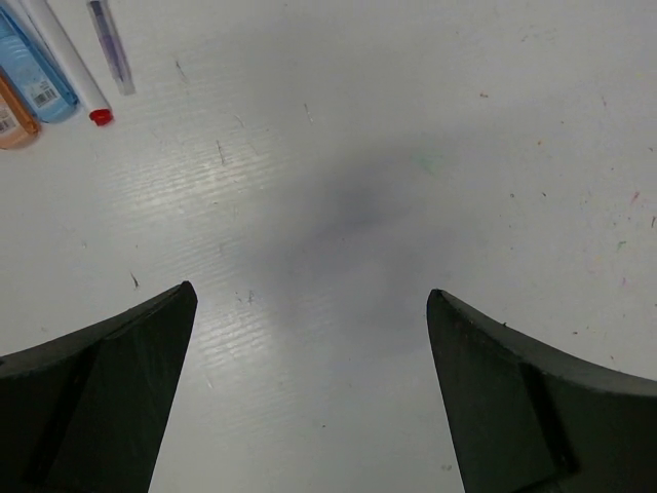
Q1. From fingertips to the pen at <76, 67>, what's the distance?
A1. 22.5 cm

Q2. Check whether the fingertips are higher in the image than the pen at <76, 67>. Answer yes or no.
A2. no

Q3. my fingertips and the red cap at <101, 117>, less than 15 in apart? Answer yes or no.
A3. yes

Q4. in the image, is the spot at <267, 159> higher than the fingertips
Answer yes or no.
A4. yes

